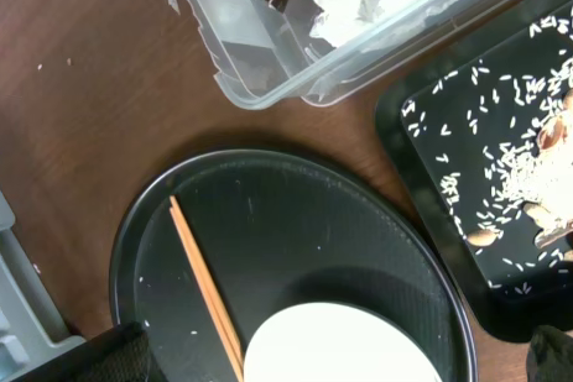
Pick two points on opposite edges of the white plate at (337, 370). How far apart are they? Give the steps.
Actual span: about 16.5 cm
Edges: (245, 362), (430, 362)
Apparent span = 430 - 245 = 185 px
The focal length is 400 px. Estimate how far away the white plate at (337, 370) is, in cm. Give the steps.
Depth = focal length * actual span / apparent span = 400 * 16.5 / 185 = 35.7 cm
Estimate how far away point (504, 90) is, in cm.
26.2
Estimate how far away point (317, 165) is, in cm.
31.5
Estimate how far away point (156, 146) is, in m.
0.379
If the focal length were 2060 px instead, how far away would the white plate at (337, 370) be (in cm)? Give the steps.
Depth = focal length * actual span / apparent span = 2060 * 16.5 / 185 = 183.7 cm
